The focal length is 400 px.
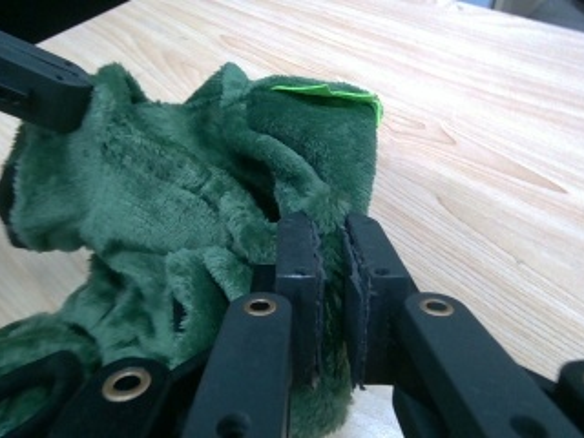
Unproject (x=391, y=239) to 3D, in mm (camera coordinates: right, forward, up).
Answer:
(56, 225, -12)

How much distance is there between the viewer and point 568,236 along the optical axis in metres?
0.22

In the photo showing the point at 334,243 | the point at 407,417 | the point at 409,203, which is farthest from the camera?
the point at 409,203

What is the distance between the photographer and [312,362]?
0.08 metres

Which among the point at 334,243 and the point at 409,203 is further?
the point at 409,203

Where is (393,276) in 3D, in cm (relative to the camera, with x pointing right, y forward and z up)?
(1.9, 7.6, -1.1)

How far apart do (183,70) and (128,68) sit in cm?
5.6

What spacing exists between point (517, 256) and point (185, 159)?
0.18 metres

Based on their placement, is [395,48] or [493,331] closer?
[493,331]

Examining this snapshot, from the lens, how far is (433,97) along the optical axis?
11.84 inches

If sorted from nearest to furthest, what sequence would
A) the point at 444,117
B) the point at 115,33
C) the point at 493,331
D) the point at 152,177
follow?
1. the point at 152,177
2. the point at 493,331
3. the point at 444,117
4. the point at 115,33

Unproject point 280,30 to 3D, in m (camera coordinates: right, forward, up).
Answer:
(-0.012, 0.388, 0.186)

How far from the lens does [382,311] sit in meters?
0.08

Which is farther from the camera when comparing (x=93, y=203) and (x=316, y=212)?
(x=93, y=203)

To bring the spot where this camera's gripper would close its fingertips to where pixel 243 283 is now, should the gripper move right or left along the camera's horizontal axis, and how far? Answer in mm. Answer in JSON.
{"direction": "left", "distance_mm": 21}

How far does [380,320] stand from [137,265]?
0.11m

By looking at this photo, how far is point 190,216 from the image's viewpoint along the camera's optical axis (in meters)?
0.13

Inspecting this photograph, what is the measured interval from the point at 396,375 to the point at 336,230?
0.04m

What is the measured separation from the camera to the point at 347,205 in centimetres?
11.2

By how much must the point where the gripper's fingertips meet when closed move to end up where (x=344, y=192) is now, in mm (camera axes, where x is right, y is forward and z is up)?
(7, 4, 14)

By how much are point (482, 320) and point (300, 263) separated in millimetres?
149

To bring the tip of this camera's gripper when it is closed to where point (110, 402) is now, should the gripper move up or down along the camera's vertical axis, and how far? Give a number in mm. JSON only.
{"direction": "down", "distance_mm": 18}

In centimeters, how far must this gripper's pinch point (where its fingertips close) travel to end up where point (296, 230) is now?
2.1

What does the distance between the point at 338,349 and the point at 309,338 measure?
1.7 cm

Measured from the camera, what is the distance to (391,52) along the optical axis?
34.5cm

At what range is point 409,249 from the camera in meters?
0.22

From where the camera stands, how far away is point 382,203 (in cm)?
24.2
